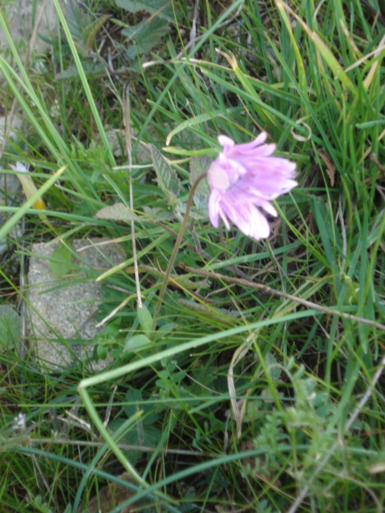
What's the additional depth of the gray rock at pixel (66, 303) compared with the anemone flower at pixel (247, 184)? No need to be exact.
Approx. 9cm.
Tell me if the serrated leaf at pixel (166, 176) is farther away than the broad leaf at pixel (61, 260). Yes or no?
No.
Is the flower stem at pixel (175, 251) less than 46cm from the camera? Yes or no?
Yes.
